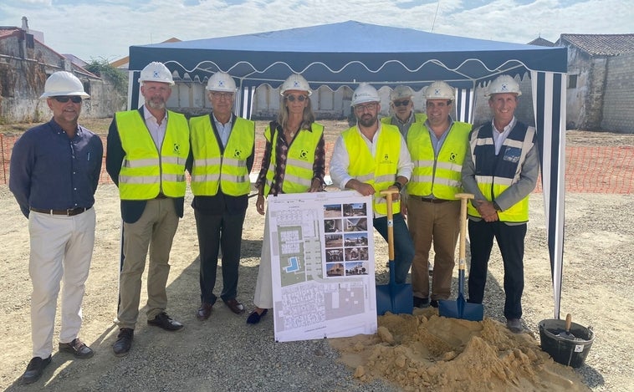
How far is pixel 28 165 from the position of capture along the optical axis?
10.4 feet

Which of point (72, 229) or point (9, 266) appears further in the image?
point (9, 266)

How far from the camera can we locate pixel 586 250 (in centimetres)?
651

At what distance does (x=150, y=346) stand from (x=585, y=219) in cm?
781

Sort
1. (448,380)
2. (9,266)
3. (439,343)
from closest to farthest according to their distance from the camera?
(448,380)
(439,343)
(9,266)

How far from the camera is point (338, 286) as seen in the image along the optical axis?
3.77 m

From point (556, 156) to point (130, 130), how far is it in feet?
12.1

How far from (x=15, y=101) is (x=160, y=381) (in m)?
25.3

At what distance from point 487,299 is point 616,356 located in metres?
1.37

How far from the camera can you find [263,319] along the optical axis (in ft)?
14.0

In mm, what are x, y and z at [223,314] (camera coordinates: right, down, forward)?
(-938, 1195, 4395)

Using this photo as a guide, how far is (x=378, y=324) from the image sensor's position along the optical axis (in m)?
3.96

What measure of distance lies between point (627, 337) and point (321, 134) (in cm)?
339

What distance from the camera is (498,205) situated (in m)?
3.80

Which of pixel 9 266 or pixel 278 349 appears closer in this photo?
pixel 278 349

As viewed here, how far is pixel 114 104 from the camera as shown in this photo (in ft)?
115

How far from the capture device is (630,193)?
411 inches

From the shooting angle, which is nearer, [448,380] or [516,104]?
[448,380]

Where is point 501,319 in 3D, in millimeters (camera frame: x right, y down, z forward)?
(1857, 1246, 4398)

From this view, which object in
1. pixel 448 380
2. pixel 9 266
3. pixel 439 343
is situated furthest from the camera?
pixel 9 266

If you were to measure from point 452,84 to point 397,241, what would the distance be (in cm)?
524

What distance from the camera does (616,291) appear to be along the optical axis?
509cm

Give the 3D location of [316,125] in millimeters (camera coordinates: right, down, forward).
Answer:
(-4, -664, 4129)
